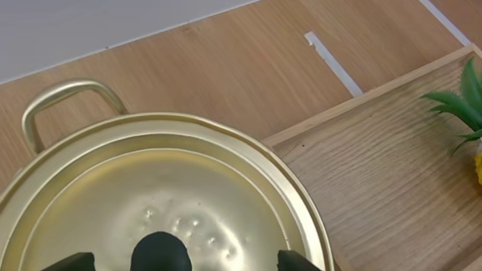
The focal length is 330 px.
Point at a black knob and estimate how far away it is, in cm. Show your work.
Location: (161, 265)
Edges: (130, 266), (191, 266)
Size in the image = 191 - 130 = 61 px
Physical size ≈ 2.4 cm
Depth = focal length * physical size / size in the image = 330 * 2.4 / 61 = 13.0 cm
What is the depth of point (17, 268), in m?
0.151
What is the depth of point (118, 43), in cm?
28.9
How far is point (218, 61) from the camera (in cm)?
29.8
